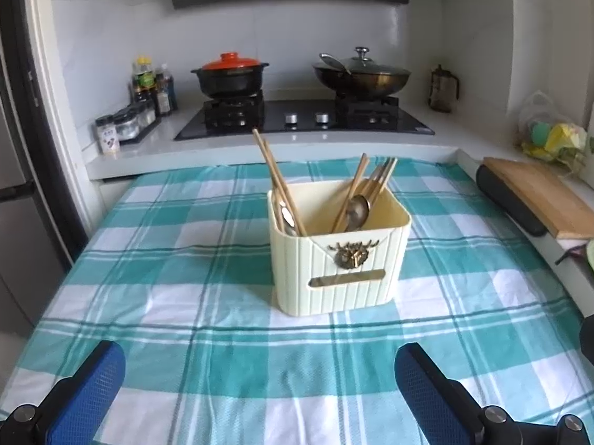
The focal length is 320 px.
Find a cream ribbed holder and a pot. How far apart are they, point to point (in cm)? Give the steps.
Cream ribbed holder: at (326, 272), depth ≈ 36.1 cm
Pot: at (233, 76), depth ≈ 86.1 cm
Offset in the image plane ≈ 56.4 cm
Depth offset = 86.1 - 36.1 = 50.0 cm
Distance = sqrt(offset in the image plane^2 + depth offset^2) = sqrt(56.4^2 + 50.0^2) = 75.4 cm
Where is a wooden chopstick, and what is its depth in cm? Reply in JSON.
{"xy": [364, 159], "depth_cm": 41.8}
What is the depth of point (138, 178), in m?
0.79
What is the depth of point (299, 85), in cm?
116.2
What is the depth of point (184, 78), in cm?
115.3
